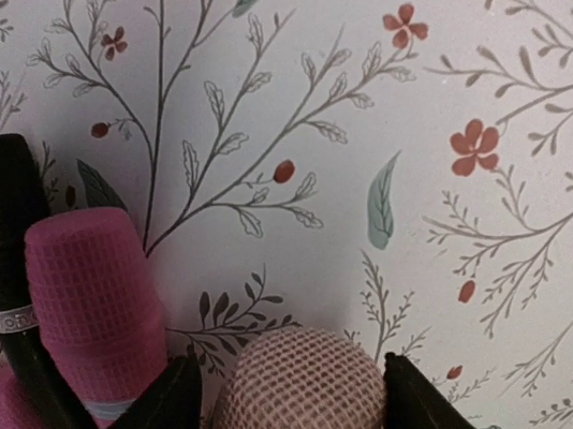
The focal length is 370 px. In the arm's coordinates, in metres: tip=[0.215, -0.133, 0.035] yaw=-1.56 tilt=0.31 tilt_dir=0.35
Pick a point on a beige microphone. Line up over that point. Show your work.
Beige microphone: at (304, 391)
Spot straight below the gripper: (290, 374)
Error right in the picture ≈ 0.005 m
Error up in the picture ≈ 0.009 m (measured in the arm's xy plane; from this camera angle, the point appears below the landing spot)
Picture right, in the arm's axes = (cos(yaw), sin(yaw)) = (cos(-1.56), sin(-1.56)) = (0.011, -1.000)
Picture up, in the arm's axes = (-sin(yaw), cos(yaw)) = (1.000, 0.011)
Move = error right × picture right + error up × picture up = 0.005 × (0.011, -1.000) + 0.009 × (1.000, 0.011) = (0.009, -0.005) m
Goal = tip + move = (0.215, -0.133) + (0.009, -0.005) = (0.224, -0.138) m
Length of the move = √(0.009² + (-0.005)²) = 0.010 m
Lined up to begin with (within 0.02 m)? 0.010 < 0.02, so yes
